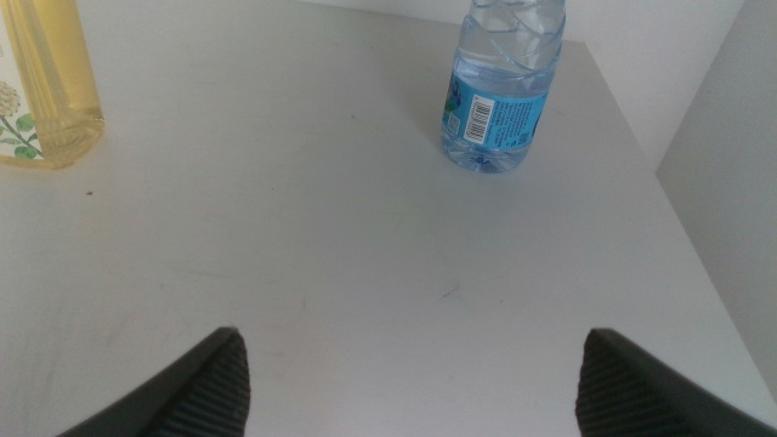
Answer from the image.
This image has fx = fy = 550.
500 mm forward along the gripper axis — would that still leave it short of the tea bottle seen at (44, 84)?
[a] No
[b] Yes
a

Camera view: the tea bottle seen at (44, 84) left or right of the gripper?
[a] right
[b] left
b

